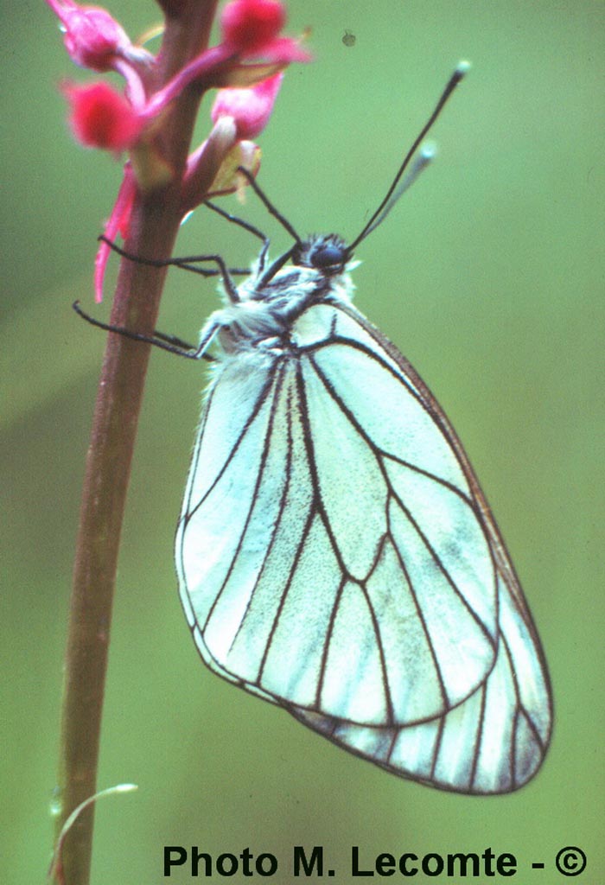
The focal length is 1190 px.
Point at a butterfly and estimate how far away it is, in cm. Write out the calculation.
Pixel: (353, 530)
Opposite edges: (248, 175), (455, 790)
Size in pixels = sqrt((455 - 248)^2 + (790 - 175)^2) = 649 px
Physical size: about 4.2 cm
Depth = focal length * physical size / size in pixels = 1190 * 4.2 / 649 = 7.7 cm
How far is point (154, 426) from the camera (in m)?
0.10
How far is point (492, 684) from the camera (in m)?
0.07
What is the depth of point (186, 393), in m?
0.10
